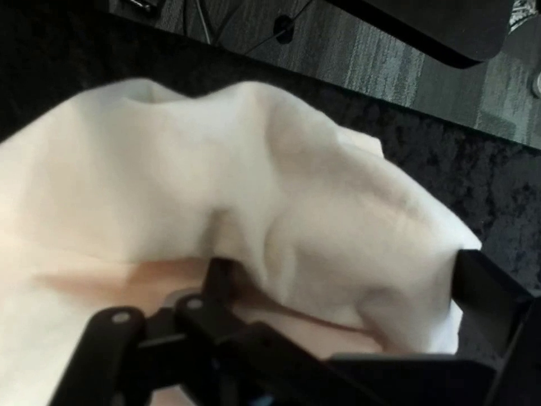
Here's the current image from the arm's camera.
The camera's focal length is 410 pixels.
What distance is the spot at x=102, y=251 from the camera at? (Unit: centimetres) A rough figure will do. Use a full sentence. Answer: In camera coordinates, the spot at x=102, y=251 has a depth of 15 centimetres.
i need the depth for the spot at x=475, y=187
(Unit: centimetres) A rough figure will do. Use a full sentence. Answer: In this image, the depth of the spot at x=475, y=187 is roughly 25 centimetres.
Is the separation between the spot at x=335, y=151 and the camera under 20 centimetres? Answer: yes
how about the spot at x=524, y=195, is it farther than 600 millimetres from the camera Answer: no
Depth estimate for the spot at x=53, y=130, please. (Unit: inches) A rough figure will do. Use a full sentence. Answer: The camera sees the spot at x=53, y=130 at a depth of 6 inches.
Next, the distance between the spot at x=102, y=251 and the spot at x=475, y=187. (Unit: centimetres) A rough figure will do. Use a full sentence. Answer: The estimated distance from the spot at x=475, y=187 to the spot at x=102, y=251 is 21 centimetres.
